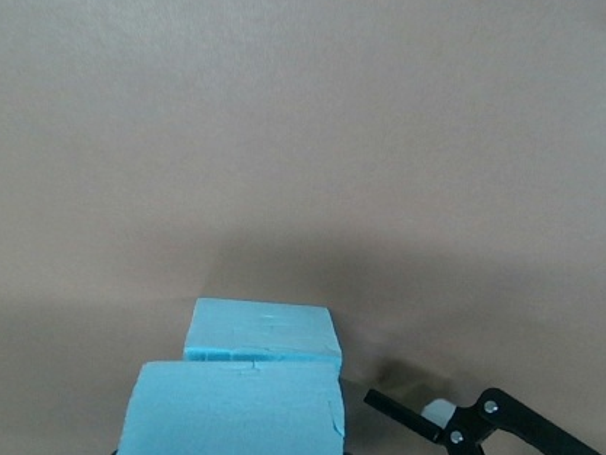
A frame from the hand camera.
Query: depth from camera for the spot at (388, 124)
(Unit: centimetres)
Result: 25.2 cm.
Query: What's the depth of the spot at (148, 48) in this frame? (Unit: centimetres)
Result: 23.9 cm.
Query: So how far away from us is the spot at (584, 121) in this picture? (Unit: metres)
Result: 0.257 m.
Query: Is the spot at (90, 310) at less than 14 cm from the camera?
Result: Nope.
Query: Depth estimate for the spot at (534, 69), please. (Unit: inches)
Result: 9.9 in.
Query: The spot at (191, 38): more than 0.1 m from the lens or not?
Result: Yep.
